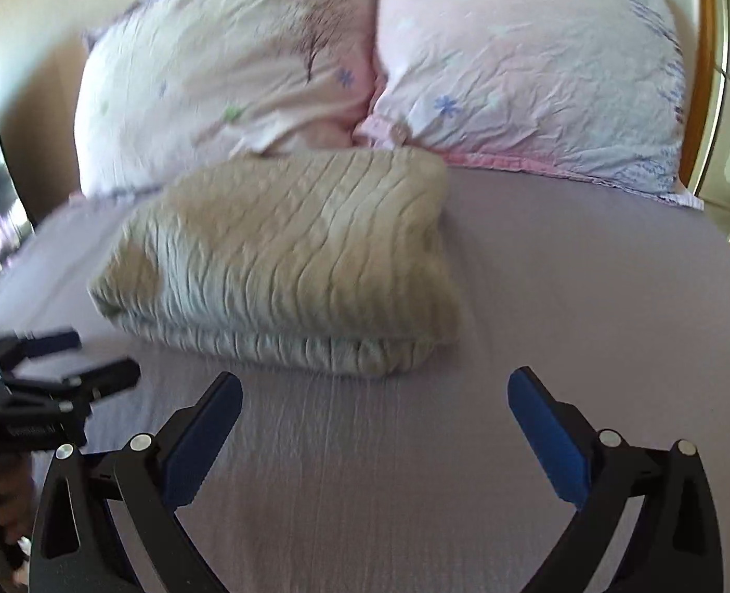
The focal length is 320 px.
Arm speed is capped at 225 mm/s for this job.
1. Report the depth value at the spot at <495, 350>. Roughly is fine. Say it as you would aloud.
thirteen centimetres
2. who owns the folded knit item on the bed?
Can't tell from the photo.
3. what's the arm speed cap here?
225 mm/s.
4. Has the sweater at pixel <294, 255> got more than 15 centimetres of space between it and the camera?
no
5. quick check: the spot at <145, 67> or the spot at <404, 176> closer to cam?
the spot at <404, 176>
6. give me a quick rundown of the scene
A folded cable-knit item is lying on a bed with a plain sheet, and two patterned pillows sit behind it. The open gripper jaws are in the foreground, with part of another dark gripper-like device at the left edge.
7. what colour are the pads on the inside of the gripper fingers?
Blue.
